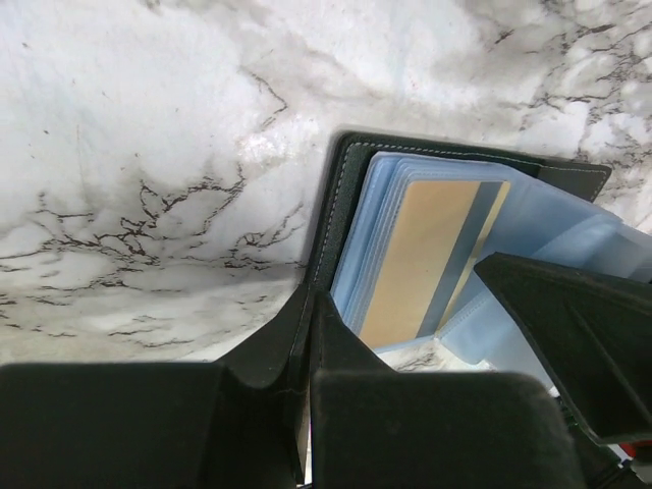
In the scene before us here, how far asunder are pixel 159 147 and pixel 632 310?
0.158 meters

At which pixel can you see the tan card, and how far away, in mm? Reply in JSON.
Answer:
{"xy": [423, 255], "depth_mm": 172}

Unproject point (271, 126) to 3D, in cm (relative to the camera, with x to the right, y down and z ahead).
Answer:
(-1.7, -3.7, 12.1)

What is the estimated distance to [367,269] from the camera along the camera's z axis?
0.164 meters

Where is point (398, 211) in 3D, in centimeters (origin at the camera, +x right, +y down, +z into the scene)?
(2.6, -1.4, 15.0)

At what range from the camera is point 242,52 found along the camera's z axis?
0.106 m

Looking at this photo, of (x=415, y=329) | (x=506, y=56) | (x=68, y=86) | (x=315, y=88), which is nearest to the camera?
(x=68, y=86)

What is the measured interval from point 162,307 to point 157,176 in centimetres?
5.0

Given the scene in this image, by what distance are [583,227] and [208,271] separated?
0.479ft

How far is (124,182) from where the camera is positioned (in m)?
0.112

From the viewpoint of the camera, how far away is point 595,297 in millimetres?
140

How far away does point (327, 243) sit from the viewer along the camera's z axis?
15.3 centimetres

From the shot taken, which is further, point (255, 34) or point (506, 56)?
point (506, 56)

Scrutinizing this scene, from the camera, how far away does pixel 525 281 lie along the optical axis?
15.6 centimetres

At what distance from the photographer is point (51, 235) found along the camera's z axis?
111 millimetres

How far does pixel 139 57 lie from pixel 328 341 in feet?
0.271

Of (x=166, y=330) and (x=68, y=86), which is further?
(x=166, y=330)

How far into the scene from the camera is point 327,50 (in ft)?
0.379
